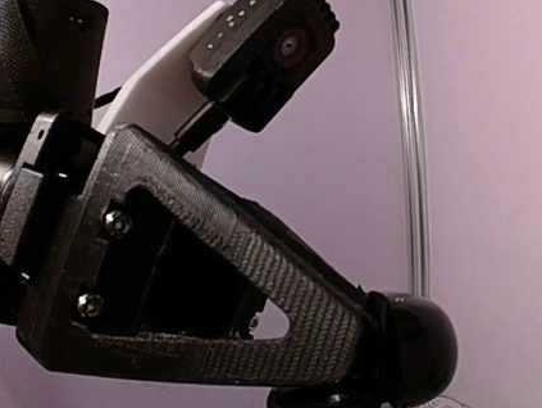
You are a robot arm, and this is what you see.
what is distance of point column 106, row 390 to the camera
a: 632 mm b: 184 mm c: 1170 mm d: 341 mm
a
Point column 436, row 105 — depth?
a: 3596 mm b: 753 mm c: 1645 mm d: 344 mm
b
Who's farther from the camera here, point column 36, row 45 or point column 301, row 331?
a: point column 301, row 331 b: point column 36, row 45
b
Tell me how far it is between point column 85, row 372 and point column 326, row 145.
a: 2154 mm b: 1221 mm c: 692 mm d: 392 mm
c
Give me the depth of point column 85, row 372.
a: 91 mm b: 911 mm c: 197 mm d: 423 mm
a
What's the camera's distance to point column 212, row 32?
a: 141 mm b: 69 mm
a
What depth would a depth sensor at the camera report for point column 326, row 145?
a: 396 mm b: 208 mm c: 754 mm
c
